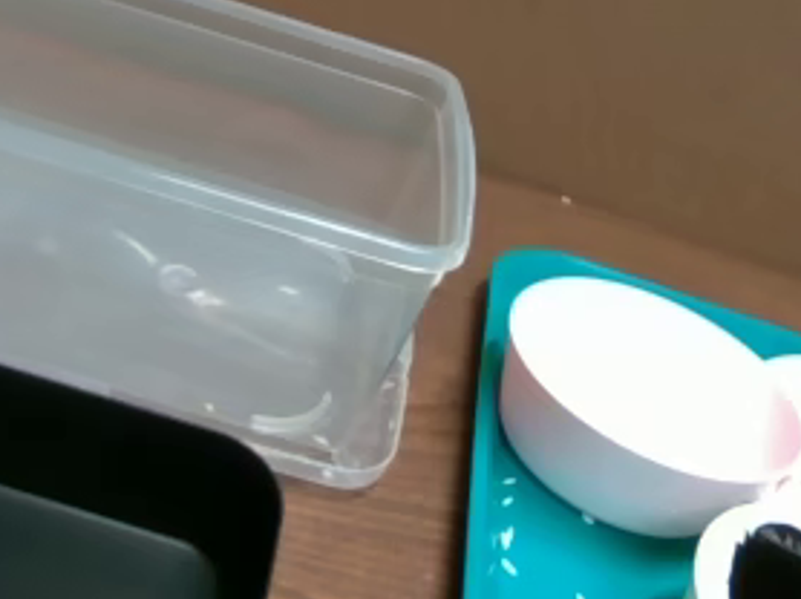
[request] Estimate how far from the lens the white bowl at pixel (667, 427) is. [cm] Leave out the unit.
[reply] 38.5
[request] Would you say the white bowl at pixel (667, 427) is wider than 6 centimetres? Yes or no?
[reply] yes
